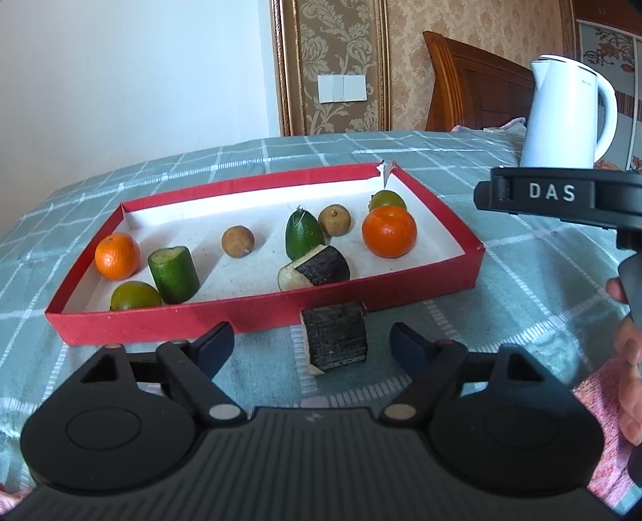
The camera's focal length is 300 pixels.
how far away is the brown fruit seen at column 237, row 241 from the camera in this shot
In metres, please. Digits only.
0.231
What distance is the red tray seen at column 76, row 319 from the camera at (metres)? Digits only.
0.146
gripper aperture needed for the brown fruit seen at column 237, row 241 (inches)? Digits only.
1.0
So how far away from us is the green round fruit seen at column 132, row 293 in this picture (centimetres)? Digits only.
16.4
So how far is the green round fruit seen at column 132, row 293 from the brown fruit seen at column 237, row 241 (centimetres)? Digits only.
9.3
